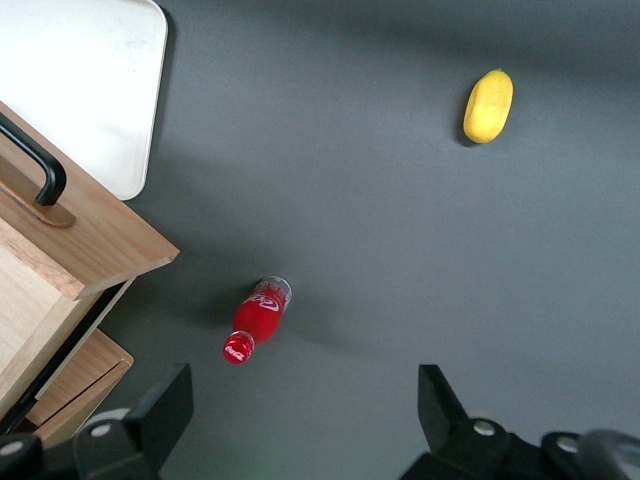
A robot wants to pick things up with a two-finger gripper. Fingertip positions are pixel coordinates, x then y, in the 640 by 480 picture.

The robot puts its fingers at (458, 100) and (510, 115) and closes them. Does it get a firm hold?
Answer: Yes

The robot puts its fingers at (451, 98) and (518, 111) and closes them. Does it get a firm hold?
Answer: Yes

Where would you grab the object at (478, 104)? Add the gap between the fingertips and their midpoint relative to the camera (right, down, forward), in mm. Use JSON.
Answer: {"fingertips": [[454, 94], [514, 121]], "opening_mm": 87, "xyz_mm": [206, -171, 493]}

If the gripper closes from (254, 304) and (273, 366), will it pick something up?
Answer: No

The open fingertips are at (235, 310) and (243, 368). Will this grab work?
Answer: Yes

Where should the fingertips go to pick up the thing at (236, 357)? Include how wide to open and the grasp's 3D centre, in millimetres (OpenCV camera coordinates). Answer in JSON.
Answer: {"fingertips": [[222, 328], [263, 350]], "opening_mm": 50, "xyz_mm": [-87, 106, 412]}

